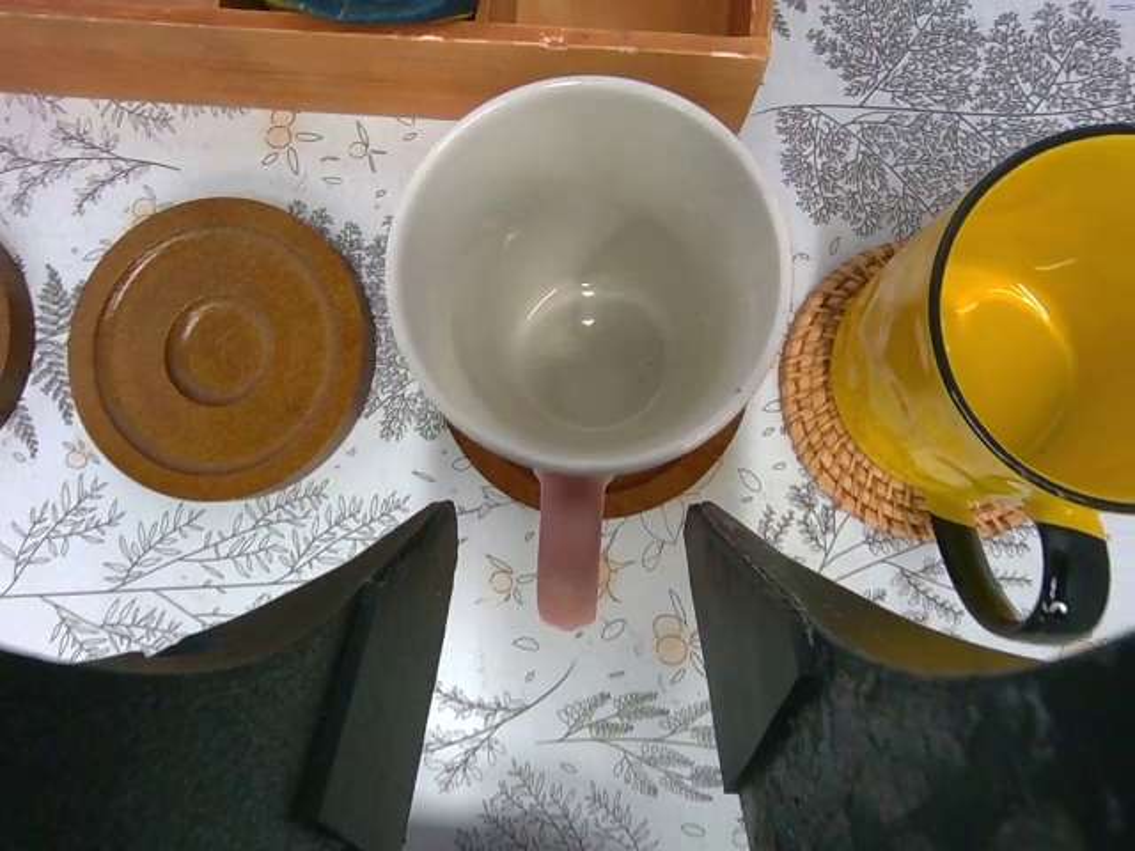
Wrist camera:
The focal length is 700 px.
| the ringed dark brown wooden coaster seen at (222, 344) width estimate | 11.0cm |
| the yellow cup distance to camera | 23.0cm |
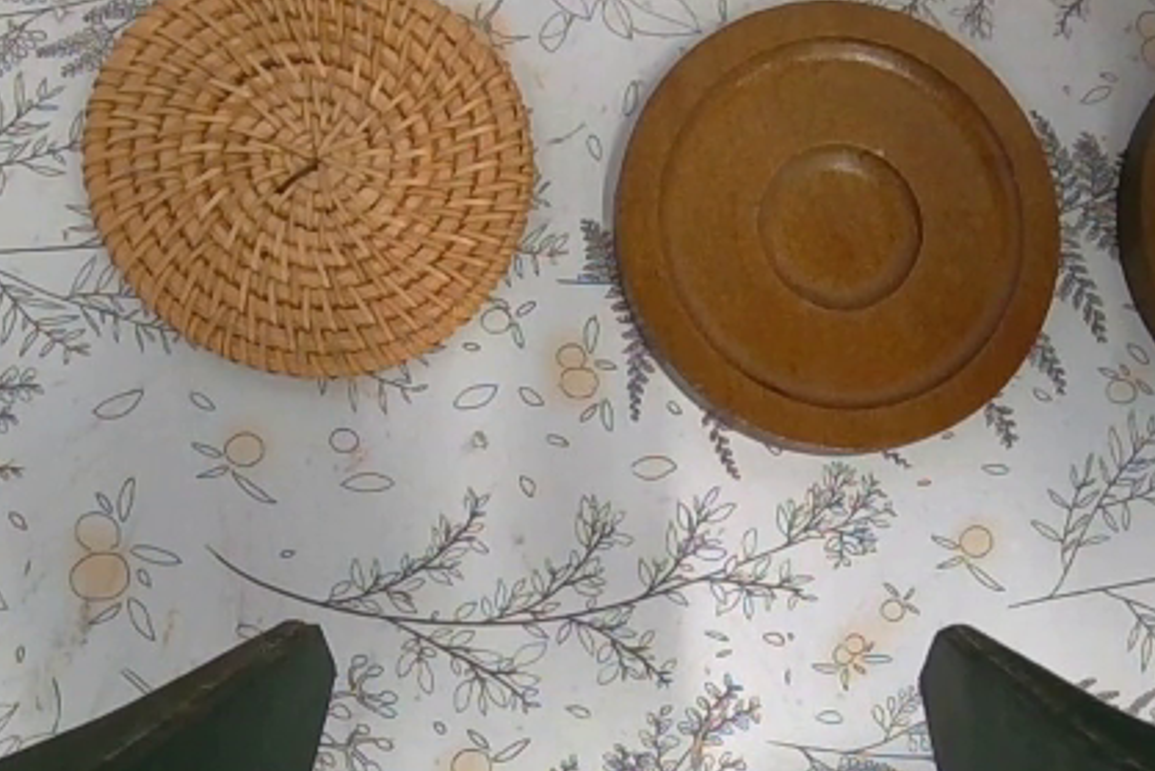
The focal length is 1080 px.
| the dark wood coaster seen at (844, 241) width estimate | 10.8cm |
| the dark wood coaster seen at (844, 241) distance to camera | 26.0cm |
